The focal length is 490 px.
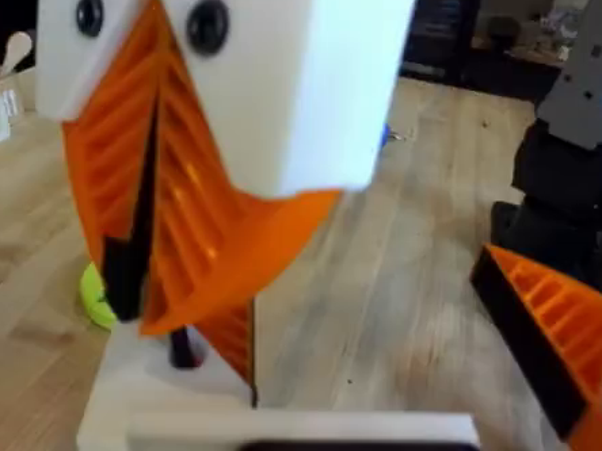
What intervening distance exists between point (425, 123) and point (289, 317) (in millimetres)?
487

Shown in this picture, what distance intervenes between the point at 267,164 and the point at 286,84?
1.6 cm

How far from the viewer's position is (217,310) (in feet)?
0.404

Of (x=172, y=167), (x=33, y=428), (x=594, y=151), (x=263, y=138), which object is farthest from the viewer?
(x=594, y=151)

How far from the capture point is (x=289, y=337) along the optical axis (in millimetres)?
380

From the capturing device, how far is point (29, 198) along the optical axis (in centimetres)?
47.9

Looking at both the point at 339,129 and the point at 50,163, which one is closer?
the point at 339,129

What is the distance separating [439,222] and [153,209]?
45.7 cm

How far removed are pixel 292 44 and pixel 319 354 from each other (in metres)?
0.309

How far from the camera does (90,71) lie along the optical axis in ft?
0.406

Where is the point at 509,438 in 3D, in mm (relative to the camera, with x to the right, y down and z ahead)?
(136, 140, 338)

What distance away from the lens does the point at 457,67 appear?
189.9cm

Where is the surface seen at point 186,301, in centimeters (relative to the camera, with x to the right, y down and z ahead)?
(-2.9, 2.0, 12.4)

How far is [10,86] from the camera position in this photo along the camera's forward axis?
589mm

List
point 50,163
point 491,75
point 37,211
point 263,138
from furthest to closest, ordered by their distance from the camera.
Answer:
point 491,75 → point 50,163 → point 37,211 → point 263,138

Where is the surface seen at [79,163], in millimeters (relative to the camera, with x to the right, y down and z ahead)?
(-63, -18, 136)

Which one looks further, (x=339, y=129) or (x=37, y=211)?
(x=37, y=211)

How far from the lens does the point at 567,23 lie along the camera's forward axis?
2146 millimetres

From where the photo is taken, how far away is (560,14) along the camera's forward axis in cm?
216.8

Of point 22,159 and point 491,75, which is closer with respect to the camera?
point 22,159

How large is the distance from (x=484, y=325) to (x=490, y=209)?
0.202m

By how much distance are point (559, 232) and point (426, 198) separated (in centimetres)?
16.8

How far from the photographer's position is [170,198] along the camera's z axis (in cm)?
12.2
